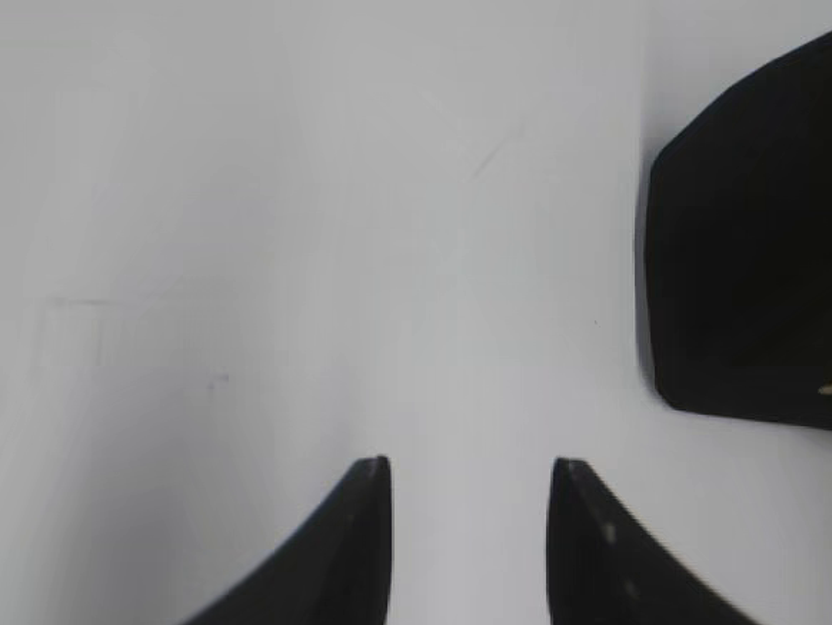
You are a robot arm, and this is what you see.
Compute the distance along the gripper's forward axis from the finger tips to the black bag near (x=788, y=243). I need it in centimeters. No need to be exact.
15 centimeters in the pointing direction.
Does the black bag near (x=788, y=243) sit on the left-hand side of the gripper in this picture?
no
